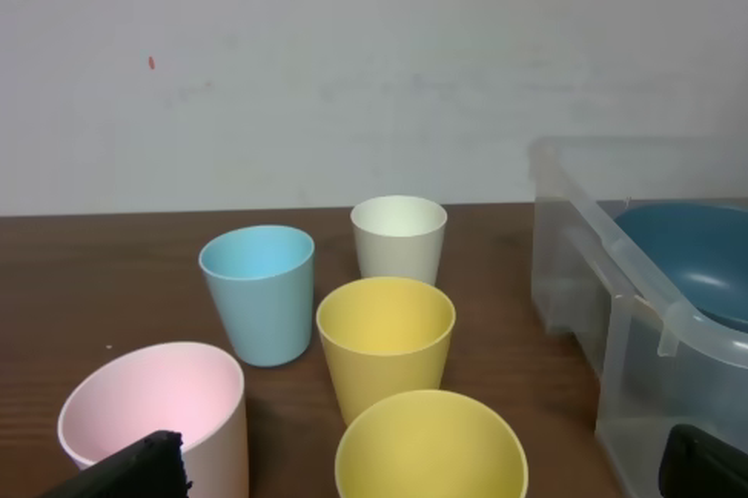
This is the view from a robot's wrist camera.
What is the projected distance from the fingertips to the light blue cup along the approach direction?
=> 20.5 centimeters
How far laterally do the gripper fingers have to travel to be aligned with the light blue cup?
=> left: 9.6 centimeters
